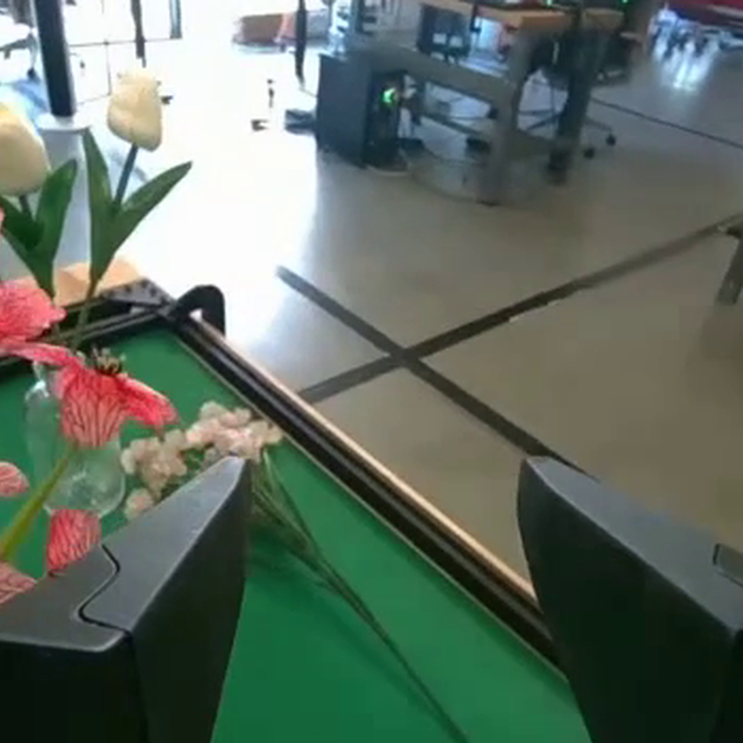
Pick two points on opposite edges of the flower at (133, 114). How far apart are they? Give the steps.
Physical size: about 4.0 cm
Edges: (133, 68), (133, 143)
Size in pixels = 143 - 68 = 75 px
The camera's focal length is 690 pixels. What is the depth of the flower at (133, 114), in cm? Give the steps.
Depth = focal length * physical size / size in pixels = 690 * 4.0 / 75 = 36.8 cm
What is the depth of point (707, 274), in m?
2.882
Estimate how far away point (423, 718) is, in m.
0.417
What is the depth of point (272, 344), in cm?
223.9
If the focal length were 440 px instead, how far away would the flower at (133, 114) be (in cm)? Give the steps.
Depth = focal length * physical size / size in pixels = 440 * 4.0 / 75 = 23.5 cm
